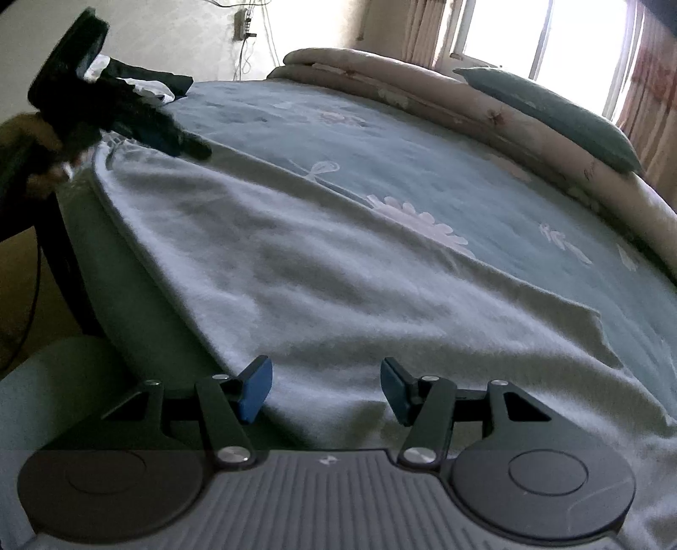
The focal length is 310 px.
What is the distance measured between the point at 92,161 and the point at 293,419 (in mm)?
405

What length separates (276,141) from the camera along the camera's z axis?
45.2 cm

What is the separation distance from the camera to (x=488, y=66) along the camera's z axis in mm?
1762

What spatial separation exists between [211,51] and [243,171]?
165.8 cm

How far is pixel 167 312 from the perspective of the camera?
7.73 inches

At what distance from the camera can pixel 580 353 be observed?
20.7 centimetres

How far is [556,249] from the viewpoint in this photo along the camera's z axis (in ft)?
1.225

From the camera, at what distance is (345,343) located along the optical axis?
0.190 m

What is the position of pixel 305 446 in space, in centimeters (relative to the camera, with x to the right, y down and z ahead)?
(-1.1, 7.5, 14.0)

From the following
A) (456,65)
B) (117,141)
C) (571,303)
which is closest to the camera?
(571,303)

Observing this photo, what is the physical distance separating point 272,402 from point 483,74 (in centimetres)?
114.8

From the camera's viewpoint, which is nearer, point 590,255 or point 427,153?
point 590,255

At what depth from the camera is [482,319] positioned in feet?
0.726

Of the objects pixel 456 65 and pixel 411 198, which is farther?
pixel 456 65

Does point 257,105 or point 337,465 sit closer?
point 337,465

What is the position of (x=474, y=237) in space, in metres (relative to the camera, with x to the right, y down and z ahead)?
(0.172, -0.063, 0.339)

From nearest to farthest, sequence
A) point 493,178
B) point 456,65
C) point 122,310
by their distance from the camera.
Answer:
point 122,310, point 493,178, point 456,65

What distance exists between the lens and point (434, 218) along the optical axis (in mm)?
354

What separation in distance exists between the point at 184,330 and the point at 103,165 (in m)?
0.303

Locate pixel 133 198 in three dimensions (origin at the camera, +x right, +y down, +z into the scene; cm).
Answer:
(-20.7, -9.9, 28.1)

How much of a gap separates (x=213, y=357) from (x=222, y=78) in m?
1.920

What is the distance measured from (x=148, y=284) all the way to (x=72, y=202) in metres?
0.216

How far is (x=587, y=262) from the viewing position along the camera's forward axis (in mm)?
371
